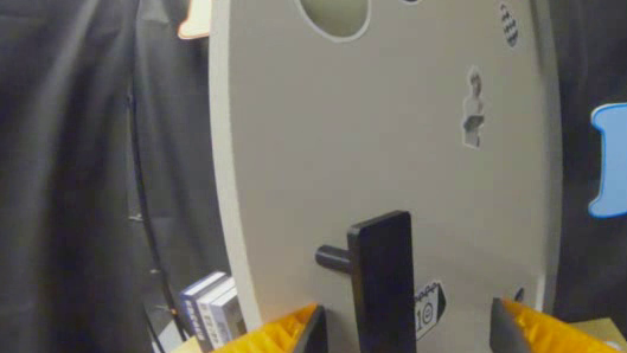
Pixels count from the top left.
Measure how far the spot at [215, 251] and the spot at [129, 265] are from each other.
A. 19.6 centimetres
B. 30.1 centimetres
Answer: B. 30.1 centimetres
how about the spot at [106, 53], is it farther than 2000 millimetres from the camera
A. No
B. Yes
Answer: A. No
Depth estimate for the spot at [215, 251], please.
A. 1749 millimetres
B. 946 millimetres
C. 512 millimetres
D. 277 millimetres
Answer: B. 946 millimetres
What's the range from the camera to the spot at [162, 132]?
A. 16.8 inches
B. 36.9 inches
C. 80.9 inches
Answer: B. 36.9 inches
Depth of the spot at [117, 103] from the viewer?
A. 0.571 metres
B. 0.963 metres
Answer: B. 0.963 metres
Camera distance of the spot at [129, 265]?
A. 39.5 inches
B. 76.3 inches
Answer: A. 39.5 inches
